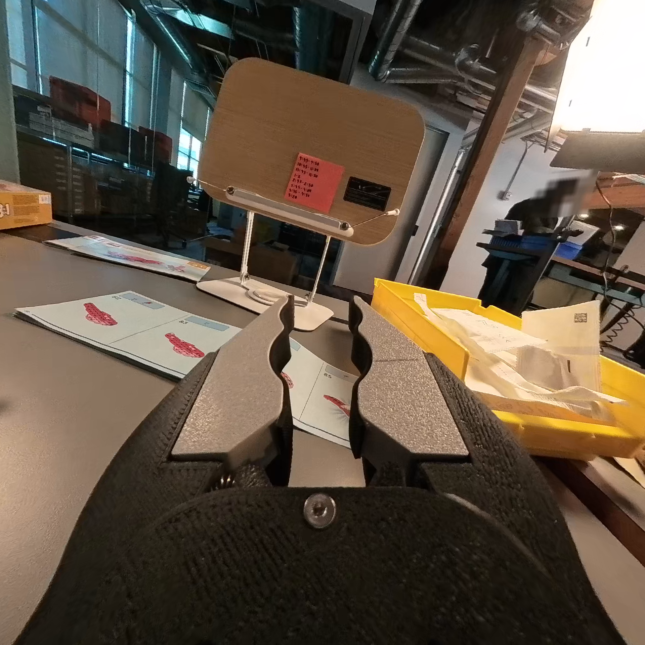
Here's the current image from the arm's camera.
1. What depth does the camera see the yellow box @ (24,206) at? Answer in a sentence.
It's about 48.0 cm away.
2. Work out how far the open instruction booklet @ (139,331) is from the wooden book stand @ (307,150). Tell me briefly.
Roughly 36.9 cm in a straight line.
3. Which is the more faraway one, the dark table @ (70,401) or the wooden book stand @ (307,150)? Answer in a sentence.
I think the wooden book stand.
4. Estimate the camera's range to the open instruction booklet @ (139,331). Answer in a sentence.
The open instruction booklet @ (139,331) sits about 28.5 cm away.
